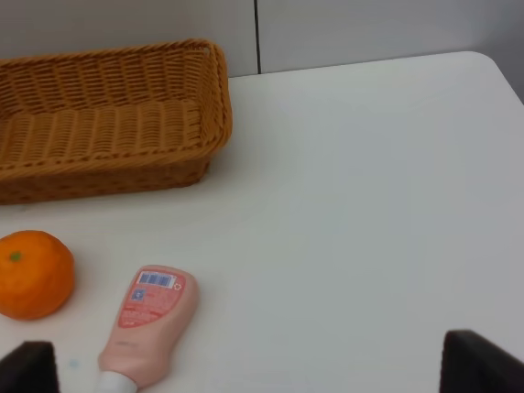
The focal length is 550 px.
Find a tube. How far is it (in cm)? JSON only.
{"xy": [147, 332], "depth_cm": 38.2}
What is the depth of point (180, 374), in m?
0.382
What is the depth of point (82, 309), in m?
0.430
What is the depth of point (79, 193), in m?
0.507
